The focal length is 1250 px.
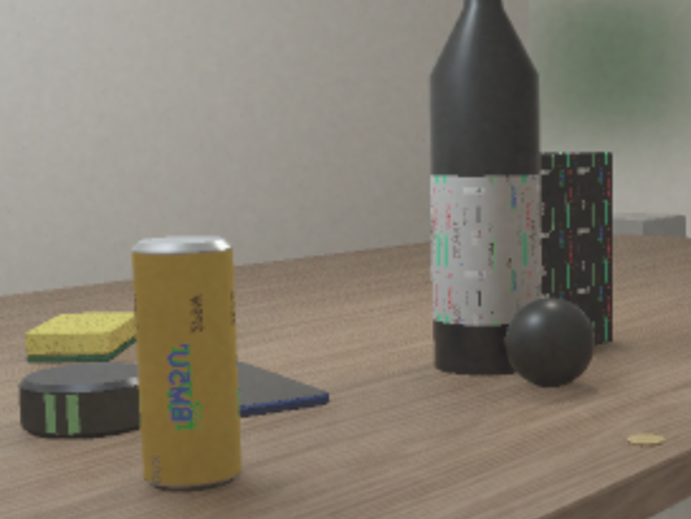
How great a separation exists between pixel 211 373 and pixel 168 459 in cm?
5.1

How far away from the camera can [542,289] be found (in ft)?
3.40

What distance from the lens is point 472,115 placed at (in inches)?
37.48

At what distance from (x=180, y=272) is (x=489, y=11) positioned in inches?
15.97

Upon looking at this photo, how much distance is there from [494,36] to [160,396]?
425 millimetres

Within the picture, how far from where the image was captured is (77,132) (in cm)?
161.0

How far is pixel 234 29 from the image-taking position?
1783 millimetres

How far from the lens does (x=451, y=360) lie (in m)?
0.98

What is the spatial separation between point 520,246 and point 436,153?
98mm

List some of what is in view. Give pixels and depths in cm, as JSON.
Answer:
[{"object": "can", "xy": [186, 363], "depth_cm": 67.7}, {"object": "sponge", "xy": [82, 337], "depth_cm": 108.7}, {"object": "ball", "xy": [550, 343], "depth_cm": 88.5}]

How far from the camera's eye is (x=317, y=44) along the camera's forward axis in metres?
1.90

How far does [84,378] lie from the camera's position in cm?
83.5

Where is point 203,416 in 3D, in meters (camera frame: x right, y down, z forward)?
(-0.075, 0.084, 0.682)

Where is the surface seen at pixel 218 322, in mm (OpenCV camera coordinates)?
(-67, 34, 684)

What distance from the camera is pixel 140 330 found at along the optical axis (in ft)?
2.25
